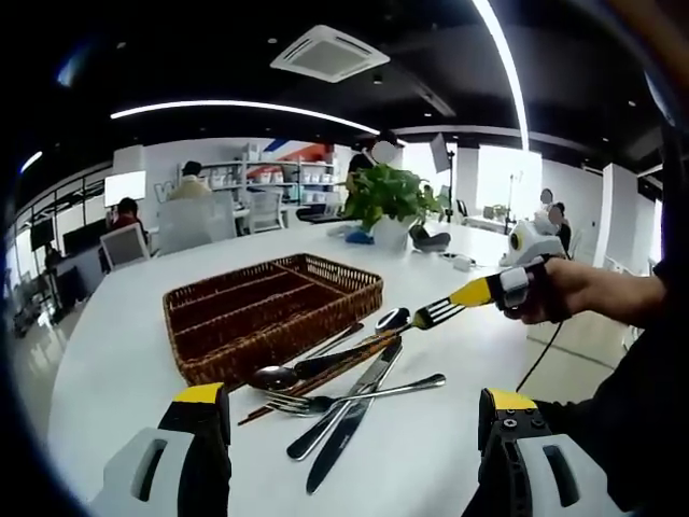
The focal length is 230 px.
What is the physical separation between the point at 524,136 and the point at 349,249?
4.190m

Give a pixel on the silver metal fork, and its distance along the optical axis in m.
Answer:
(423, 319), 0.256 m

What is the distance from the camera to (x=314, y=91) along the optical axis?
2.529m

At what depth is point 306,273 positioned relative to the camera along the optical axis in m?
0.522

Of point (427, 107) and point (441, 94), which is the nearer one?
point (441, 94)

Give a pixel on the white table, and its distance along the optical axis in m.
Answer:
(453,452), 0.145 m

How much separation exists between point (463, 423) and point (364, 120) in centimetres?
479.7

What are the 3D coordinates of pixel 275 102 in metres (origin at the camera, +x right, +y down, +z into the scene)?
(-1.233, -2.628, 2.516)

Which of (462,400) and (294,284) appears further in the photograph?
(294,284)

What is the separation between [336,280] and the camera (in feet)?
1.559

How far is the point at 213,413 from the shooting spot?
0.066 metres

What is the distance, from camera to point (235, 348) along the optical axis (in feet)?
0.650

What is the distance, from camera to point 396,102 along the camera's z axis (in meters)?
3.010

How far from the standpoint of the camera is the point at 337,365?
0.833ft

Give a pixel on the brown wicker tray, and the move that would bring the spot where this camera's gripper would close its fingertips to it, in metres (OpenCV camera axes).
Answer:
[269, 312], offset (-0.126, 0.002, 0.193)

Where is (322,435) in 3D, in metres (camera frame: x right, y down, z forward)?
(-0.031, 0.142, 0.167)

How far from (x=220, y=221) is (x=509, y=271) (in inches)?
48.85

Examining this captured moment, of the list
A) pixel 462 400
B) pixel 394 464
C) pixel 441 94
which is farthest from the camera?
pixel 441 94

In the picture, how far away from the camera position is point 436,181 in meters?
4.004

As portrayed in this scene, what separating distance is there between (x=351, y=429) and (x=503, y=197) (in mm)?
4649
